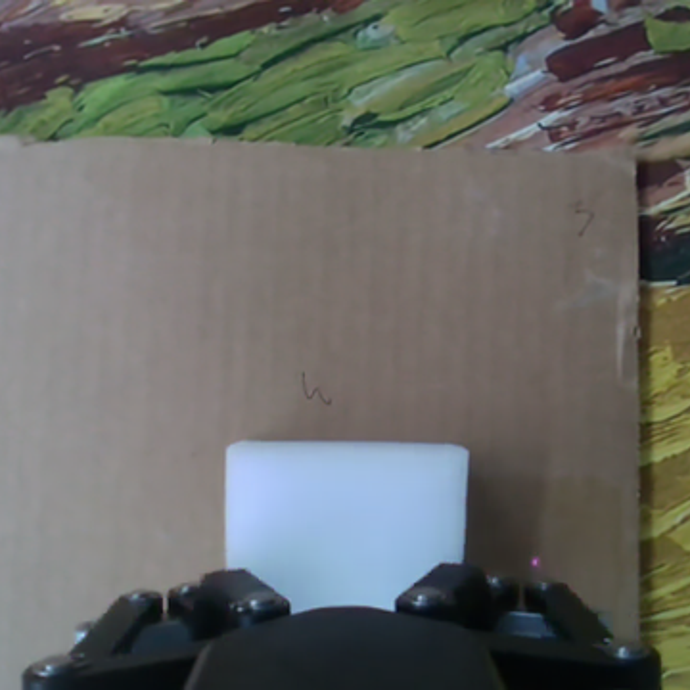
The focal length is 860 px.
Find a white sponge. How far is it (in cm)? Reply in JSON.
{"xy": [345, 510], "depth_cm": 24.1}
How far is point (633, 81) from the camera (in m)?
0.289
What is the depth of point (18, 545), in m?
0.274
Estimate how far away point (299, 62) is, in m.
0.290
